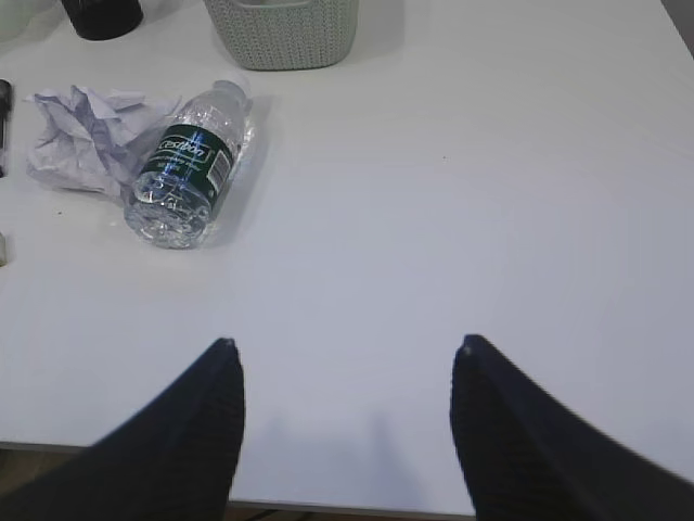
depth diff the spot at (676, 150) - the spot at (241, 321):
70 millimeters
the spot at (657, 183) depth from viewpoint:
426 millimeters
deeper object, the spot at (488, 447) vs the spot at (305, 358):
The spot at (305, 358)
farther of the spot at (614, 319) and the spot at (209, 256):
The spot at (209, 256)
